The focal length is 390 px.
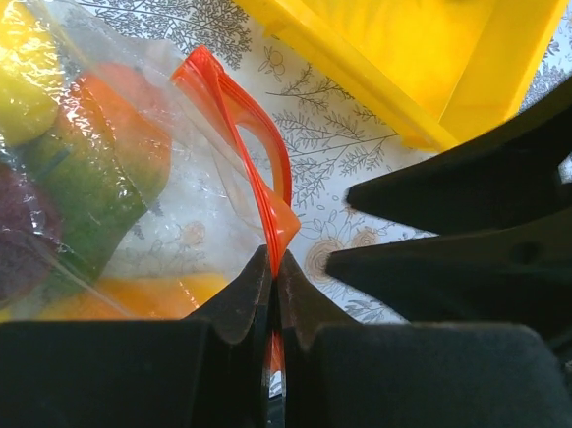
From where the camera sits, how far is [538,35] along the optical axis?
30.9cm

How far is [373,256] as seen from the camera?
15.5cm

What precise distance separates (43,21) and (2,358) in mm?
223

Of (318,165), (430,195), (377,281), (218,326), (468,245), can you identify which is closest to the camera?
(218,326)

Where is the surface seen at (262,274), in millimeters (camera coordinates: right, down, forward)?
(-7, 17, 111)

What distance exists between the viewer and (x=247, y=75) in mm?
262

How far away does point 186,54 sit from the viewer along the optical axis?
0.241m

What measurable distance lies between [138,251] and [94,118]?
89 mm

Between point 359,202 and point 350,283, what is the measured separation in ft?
0.161

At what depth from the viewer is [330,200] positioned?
1.034 ft

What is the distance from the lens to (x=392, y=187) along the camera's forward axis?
0.618ft

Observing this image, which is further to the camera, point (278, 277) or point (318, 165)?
point (318, 165)

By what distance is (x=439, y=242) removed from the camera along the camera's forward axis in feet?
0.464

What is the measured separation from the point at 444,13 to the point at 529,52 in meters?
0.076

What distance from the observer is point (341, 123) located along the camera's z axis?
12.05 inches

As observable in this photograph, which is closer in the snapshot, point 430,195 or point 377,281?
point 377,281

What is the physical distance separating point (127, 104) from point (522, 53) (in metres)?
0.307

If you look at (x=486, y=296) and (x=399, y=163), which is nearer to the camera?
(x=486, y=296)

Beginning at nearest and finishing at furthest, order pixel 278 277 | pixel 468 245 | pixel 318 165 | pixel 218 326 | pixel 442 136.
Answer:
pixel 218 326 < pixel 278 277 < pixel 468 245 < pixel 442 136 < pixel 318 165

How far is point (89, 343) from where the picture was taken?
0.105 feet

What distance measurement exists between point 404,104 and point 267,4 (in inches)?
4.28

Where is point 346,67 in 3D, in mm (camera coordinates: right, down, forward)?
(36, -88, 230)

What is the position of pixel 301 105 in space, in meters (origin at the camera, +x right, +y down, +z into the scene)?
(0.011, -0.081, 0.286)
